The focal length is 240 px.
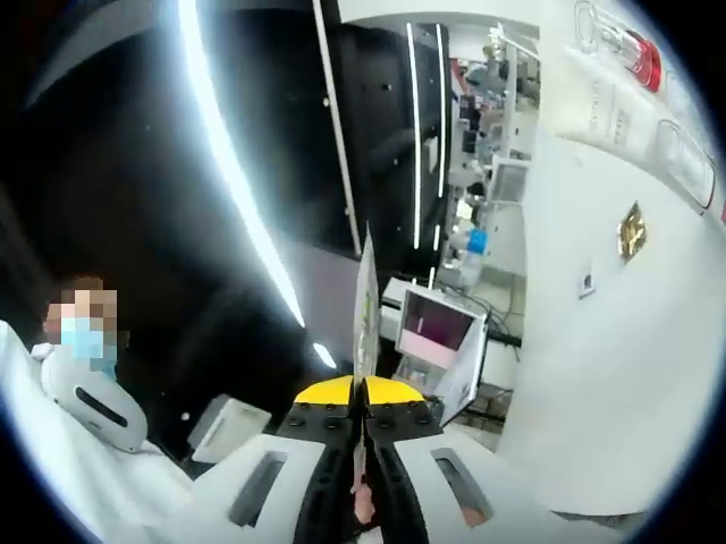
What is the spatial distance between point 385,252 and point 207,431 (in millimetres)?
3993

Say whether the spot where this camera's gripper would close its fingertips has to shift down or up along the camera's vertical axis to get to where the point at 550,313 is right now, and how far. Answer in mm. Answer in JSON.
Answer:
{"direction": "down", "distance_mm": 32}

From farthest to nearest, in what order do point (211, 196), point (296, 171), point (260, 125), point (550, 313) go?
point (296, 171)
point (260, 125)
point (211, 196)
point (550, 313)

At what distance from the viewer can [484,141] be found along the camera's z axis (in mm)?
3434

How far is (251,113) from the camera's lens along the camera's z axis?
1683 millimetres

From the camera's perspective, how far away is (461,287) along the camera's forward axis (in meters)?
3.54

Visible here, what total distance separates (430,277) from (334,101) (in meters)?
3.85

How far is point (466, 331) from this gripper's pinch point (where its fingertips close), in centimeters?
61.5

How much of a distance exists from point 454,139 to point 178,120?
460.9 centimetres

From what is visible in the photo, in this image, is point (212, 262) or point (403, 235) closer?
point (212, 262)

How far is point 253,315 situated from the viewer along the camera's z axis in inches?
92.85

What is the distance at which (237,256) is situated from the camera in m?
2.03

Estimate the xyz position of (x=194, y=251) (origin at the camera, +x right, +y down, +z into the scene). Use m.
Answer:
(-1.370, -0.186, 1.662)

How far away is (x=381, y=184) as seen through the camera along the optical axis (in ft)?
12.37

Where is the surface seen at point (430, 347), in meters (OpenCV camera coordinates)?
(0.249, 0.259, 0.789)

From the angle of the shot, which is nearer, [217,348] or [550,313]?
[550,313]

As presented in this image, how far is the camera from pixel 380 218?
406.7 cm

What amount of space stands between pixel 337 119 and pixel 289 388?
11.844 ft

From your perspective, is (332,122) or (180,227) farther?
(332,122)

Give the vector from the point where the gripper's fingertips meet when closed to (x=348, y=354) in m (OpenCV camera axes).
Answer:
(-0.060, 0.323, 0.953)

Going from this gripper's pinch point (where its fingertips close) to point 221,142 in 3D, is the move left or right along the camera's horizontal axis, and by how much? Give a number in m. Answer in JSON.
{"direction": "left", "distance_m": 0.988}

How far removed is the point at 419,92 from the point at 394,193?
2.20 meters

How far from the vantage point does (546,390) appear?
0.29m

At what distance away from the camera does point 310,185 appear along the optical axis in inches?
101.14

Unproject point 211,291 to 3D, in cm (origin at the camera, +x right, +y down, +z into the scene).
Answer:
(-133.9, 16.8, 188.9)

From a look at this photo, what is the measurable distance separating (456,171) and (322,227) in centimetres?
307.1

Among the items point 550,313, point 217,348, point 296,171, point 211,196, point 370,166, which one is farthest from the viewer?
point 370,166
